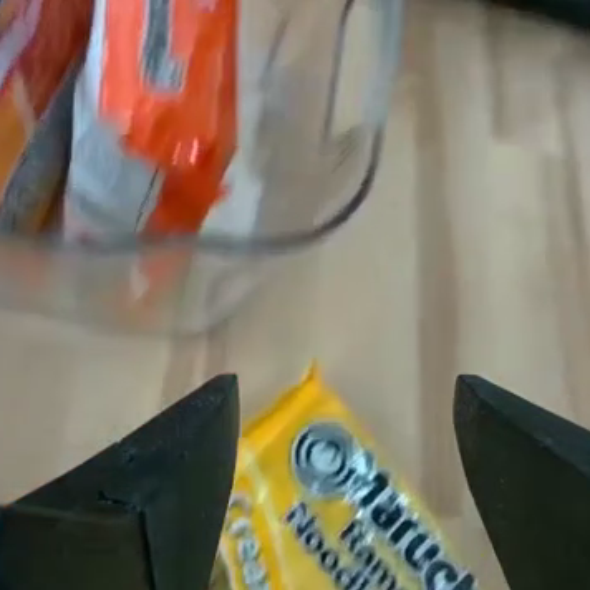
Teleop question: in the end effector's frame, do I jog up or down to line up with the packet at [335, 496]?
Move down.

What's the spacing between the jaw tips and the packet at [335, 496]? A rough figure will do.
That's about 73 millimeters.

